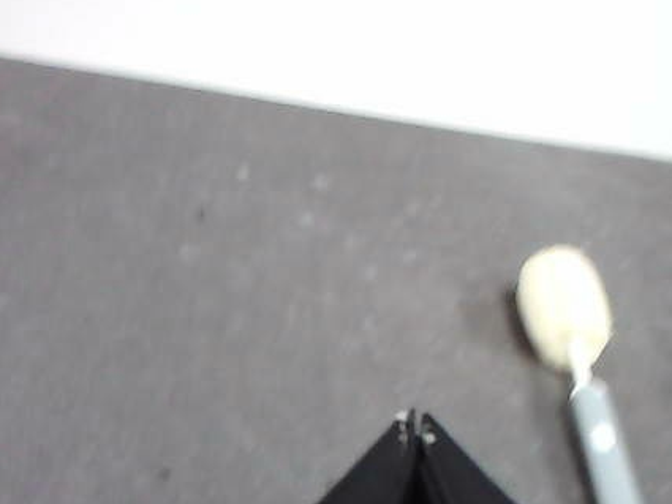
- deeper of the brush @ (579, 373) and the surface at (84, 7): surface at (84, 7)
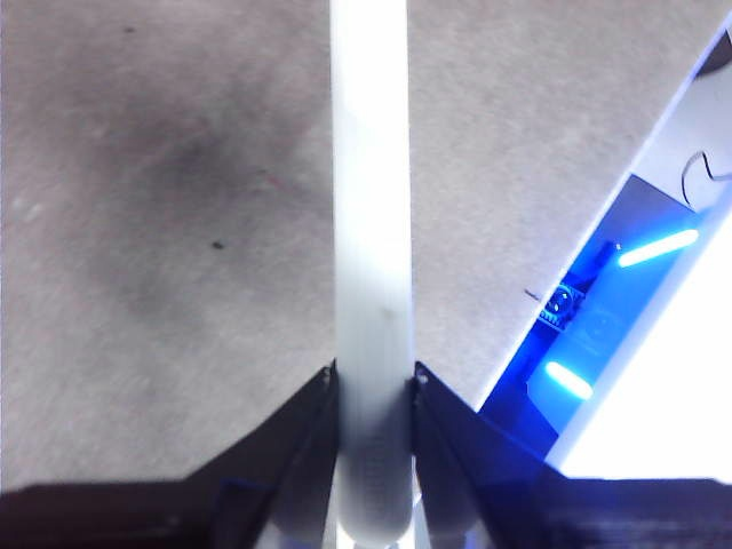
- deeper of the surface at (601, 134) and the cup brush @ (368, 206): surface at (601, 134)
